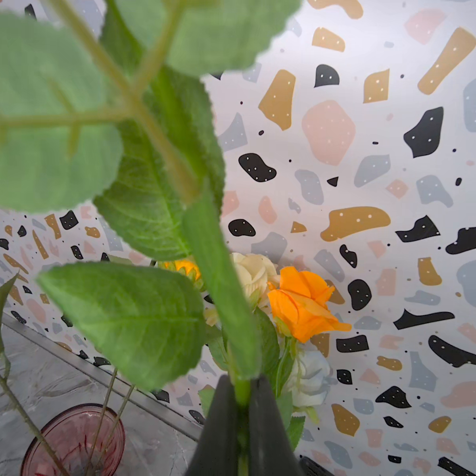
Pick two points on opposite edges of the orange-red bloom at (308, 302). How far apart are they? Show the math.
Actual size ≈ 5.6 cm
Edge pixels: (276, 317), (333, 291)
Size in pixels = √((333 - 276)² + (317 - 291)²) = 63 px
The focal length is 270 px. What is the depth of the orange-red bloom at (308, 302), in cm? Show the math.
Distance from the camera = focal length · actual size / size in pixels = 270 · 5.6 / 63 = 24.0 cm
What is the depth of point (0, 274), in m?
0.607
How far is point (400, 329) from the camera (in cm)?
34.4
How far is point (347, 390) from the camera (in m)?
0.409
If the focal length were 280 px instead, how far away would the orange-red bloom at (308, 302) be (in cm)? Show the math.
Distance from the camera = focal length · actual size / size in pixels = 280 · 5.6 / 63 = 24.9 cm
